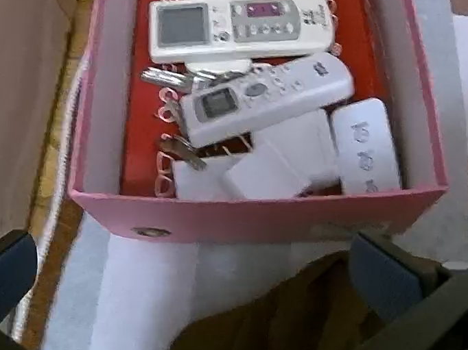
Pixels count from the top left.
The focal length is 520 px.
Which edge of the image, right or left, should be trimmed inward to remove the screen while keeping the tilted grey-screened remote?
left
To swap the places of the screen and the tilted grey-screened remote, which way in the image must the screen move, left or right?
right
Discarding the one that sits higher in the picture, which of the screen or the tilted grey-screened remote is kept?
the tilted grey-screened remote
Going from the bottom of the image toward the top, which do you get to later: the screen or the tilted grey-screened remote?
the screen
